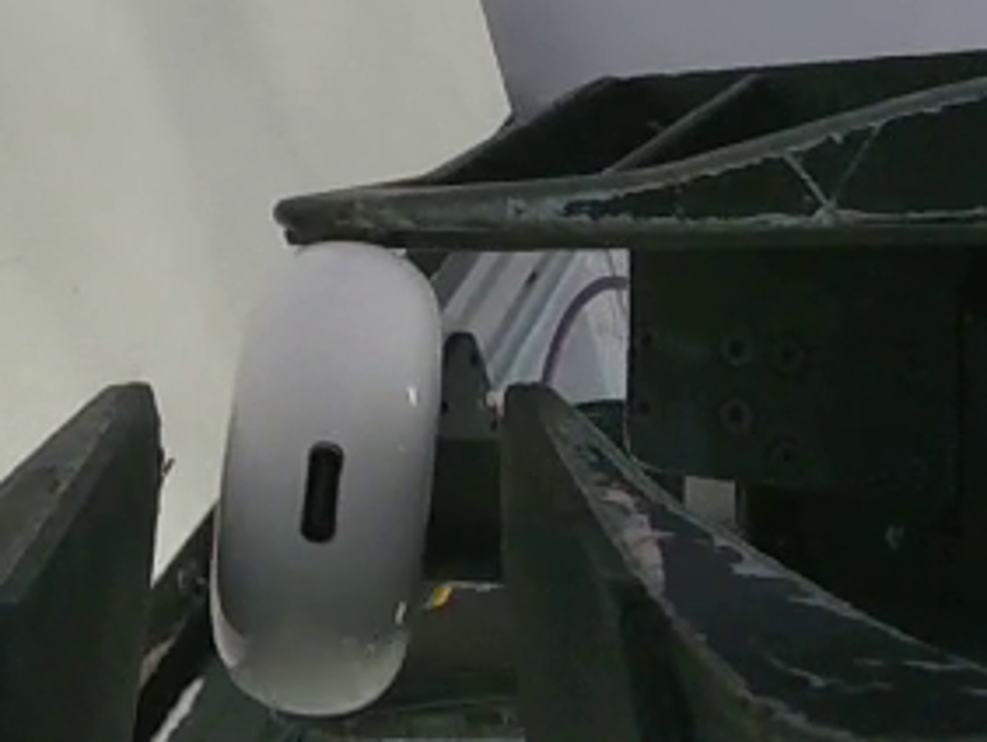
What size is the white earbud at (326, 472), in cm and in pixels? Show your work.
Actual size ≈ 4.7 cm
Endpoints: (302, 715), (350, 245)
Size in pixels = √((350 − 302)² + (715 − 245)²) = 472 px
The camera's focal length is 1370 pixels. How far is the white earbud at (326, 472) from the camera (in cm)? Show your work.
Distance from the camera = focal length × actual size / size in pixels = 1370 × 4.7 / 472 = 13.6 cm
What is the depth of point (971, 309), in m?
0.182
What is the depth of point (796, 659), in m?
0.074
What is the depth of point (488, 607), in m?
0.159
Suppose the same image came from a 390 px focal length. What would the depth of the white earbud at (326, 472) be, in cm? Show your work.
Distance from the camera = focal length × actual size / size in pixels = 390 × 4.7 / 472 = 3.9 cm
